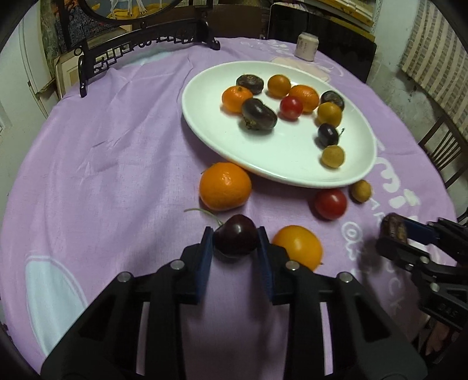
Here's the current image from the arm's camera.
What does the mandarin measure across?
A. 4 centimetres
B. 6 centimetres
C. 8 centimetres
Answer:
A.
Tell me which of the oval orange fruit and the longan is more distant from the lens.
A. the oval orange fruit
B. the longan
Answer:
B.
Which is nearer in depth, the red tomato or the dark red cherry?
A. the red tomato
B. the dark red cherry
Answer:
B.
